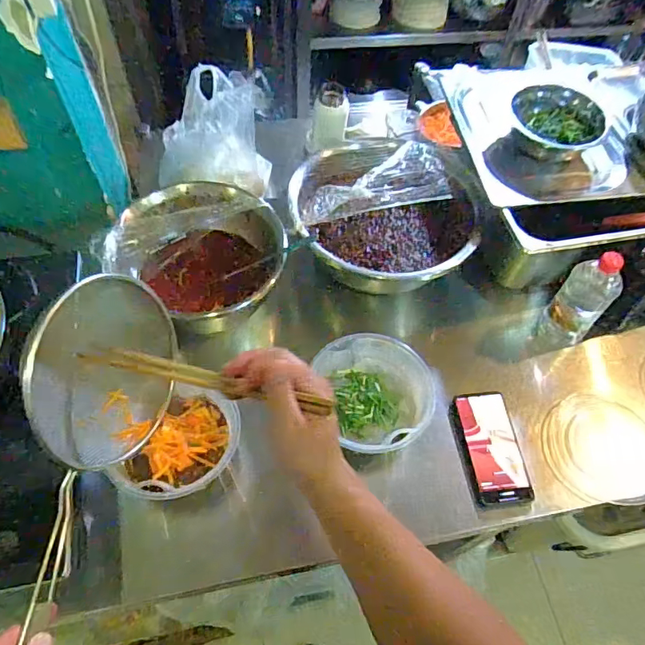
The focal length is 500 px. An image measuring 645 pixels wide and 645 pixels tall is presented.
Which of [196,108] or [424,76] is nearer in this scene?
[196,108]

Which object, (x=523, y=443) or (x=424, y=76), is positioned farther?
(x=424, y=76)

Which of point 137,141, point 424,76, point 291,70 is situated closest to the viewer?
point 424,76

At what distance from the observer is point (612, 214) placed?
0.803 m

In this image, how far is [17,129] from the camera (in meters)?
0.778

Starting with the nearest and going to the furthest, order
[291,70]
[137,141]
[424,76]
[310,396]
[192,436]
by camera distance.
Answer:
[310,396] → [192,436] → [424,76] → [137,141] → [291,70]

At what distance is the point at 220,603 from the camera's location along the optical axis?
713mm

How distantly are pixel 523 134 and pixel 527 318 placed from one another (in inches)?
12.16

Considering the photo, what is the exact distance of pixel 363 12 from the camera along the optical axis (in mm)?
2309

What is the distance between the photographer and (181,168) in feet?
3.210

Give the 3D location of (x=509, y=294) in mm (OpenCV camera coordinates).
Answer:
(322, -46, 870)

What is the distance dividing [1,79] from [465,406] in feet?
2.695

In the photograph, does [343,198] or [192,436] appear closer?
[192,436]

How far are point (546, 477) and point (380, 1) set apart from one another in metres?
2.279

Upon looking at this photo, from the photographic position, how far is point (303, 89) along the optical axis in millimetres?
2102

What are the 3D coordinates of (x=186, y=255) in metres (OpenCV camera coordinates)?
(-0.214, -0.103, 0.801)

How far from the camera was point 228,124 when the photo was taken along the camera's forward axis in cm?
93.4

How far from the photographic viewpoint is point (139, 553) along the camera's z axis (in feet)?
2.293

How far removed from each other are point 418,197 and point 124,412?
569 mm

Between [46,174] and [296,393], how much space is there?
64.6cm

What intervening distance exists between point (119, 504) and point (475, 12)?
91.54 inches

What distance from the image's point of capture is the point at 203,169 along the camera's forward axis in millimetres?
974

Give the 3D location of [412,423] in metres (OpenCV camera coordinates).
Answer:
(0.118, 0.134, 0.654)
